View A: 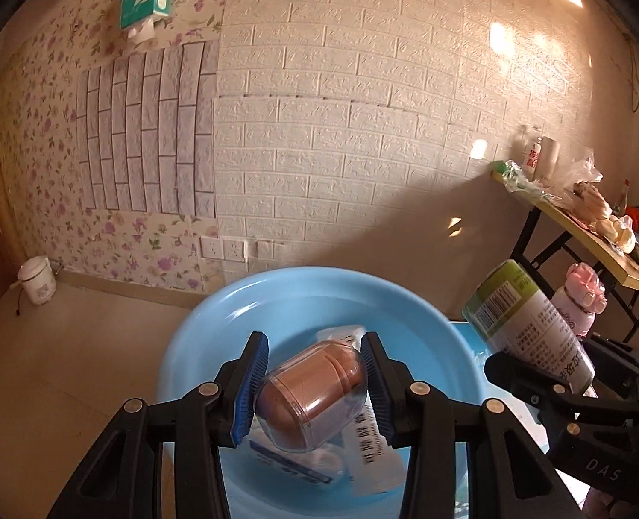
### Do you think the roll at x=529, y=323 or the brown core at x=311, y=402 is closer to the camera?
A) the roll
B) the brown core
B

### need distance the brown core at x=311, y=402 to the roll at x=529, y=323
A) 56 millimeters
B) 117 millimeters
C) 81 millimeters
B

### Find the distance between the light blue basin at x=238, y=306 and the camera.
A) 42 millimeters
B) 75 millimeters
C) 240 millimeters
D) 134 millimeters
C

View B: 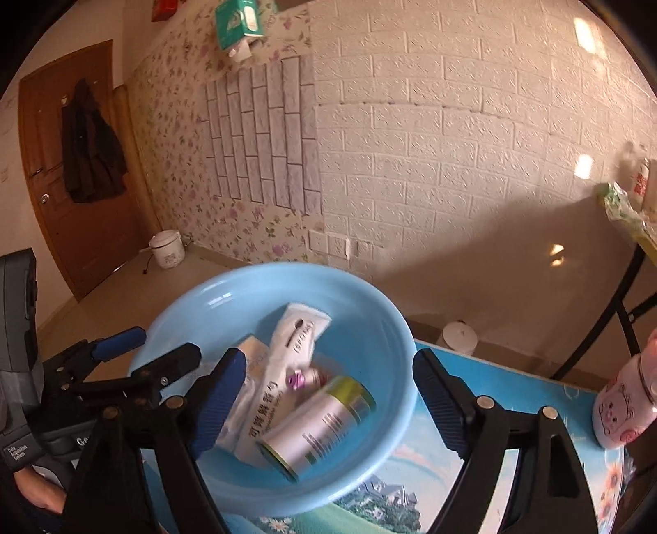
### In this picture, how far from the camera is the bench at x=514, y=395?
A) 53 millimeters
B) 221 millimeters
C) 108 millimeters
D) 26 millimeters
B

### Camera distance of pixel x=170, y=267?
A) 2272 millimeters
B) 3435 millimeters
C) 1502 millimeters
C

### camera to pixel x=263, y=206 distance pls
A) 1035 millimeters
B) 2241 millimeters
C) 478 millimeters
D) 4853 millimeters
A

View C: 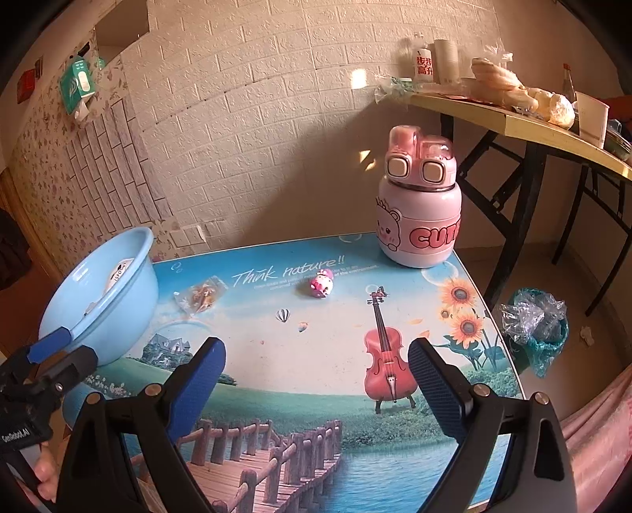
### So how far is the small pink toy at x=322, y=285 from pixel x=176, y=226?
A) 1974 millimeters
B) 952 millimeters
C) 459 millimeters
B

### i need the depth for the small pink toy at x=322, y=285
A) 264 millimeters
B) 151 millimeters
A

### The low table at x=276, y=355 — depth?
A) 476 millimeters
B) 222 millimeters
B

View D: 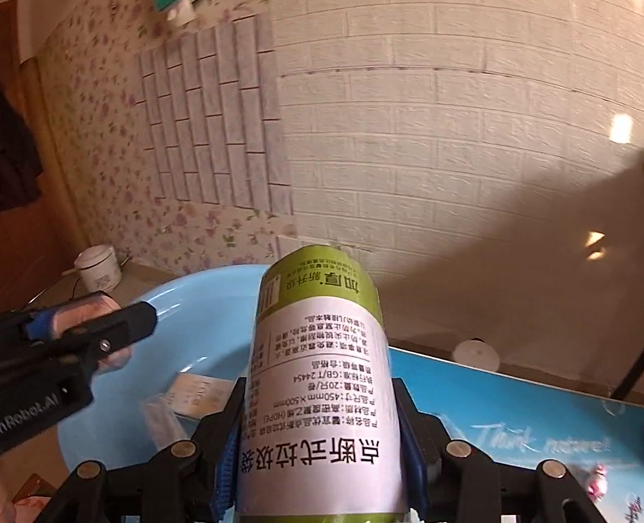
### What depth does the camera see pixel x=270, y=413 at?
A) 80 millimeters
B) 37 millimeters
A

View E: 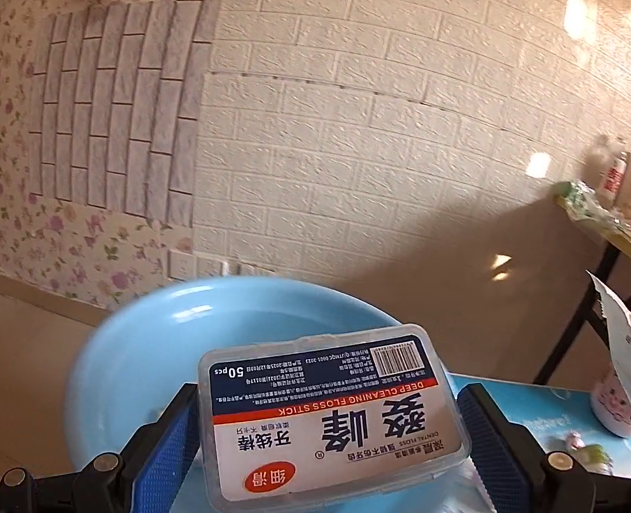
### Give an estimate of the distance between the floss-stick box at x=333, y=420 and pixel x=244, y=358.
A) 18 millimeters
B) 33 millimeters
B

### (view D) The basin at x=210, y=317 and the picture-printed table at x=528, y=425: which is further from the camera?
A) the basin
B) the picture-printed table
A

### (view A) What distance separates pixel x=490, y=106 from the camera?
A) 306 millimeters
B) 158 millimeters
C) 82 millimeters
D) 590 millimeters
D

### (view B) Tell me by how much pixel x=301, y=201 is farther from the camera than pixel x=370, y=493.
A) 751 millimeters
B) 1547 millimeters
A

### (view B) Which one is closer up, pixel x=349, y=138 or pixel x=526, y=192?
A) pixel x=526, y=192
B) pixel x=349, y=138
A

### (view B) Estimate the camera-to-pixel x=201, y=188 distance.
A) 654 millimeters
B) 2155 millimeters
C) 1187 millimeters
C

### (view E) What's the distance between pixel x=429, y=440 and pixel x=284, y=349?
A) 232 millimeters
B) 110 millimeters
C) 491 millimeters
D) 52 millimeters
D

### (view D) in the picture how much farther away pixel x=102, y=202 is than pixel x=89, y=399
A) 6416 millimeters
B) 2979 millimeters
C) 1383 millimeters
C

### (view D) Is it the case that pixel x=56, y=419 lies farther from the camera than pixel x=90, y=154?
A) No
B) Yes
A

